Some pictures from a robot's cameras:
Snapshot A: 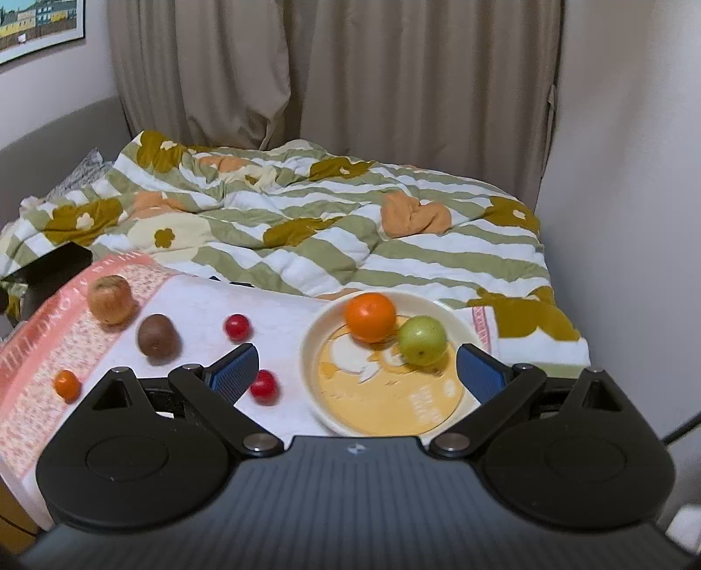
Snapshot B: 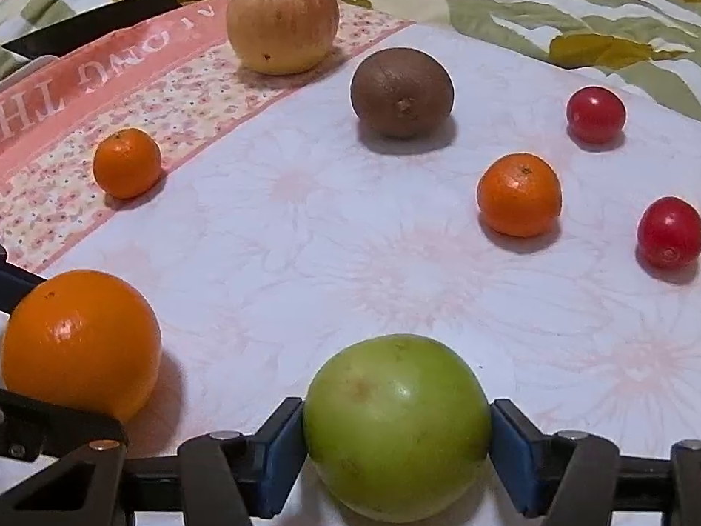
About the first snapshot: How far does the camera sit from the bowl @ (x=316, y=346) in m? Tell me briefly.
Around 0.350 m.
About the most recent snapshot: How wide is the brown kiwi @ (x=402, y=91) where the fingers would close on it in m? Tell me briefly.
0.052 m, roughly.
